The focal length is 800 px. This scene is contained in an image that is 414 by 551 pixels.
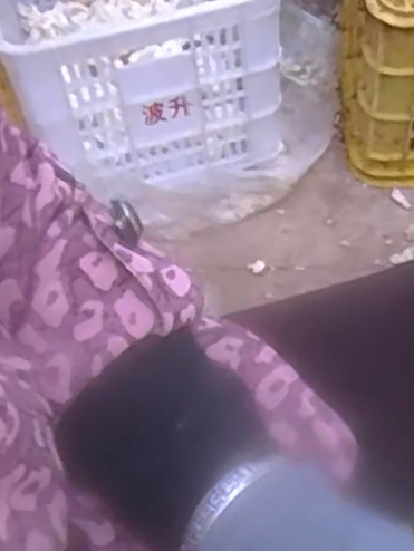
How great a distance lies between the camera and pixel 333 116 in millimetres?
1216

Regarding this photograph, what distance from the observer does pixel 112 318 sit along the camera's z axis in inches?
14.99

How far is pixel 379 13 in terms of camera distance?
3.179 feet

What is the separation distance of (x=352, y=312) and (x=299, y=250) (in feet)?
2.086

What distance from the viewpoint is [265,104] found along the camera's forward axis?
3.778 feet

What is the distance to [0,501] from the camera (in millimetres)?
274

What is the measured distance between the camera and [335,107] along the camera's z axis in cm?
123.4

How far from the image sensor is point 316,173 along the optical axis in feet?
3.934

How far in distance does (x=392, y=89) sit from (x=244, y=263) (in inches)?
12.09

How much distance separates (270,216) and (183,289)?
78.2 cm

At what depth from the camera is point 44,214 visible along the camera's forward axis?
1.287 feet

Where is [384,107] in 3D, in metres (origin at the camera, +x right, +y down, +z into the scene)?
(0.236, -0.221, 1.058)

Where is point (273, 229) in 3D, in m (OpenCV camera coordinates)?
(0.098, -0.065, 1.155)

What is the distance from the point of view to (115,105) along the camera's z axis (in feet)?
3.532

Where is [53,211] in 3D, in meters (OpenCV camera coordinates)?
(-0.072, -0.030, 0.397)
